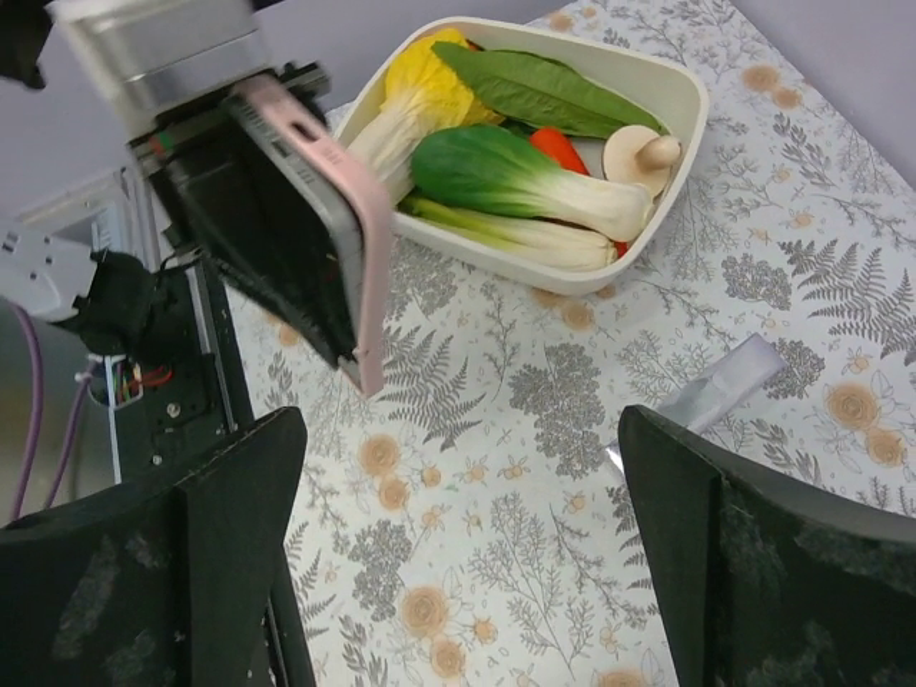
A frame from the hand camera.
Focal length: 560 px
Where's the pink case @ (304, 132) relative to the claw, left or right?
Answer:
Left!
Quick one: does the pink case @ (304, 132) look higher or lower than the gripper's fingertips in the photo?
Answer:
The pink case @ (304, 132) is higher in the photo.
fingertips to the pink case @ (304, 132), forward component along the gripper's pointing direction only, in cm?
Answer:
Around 8.4 cm forward.
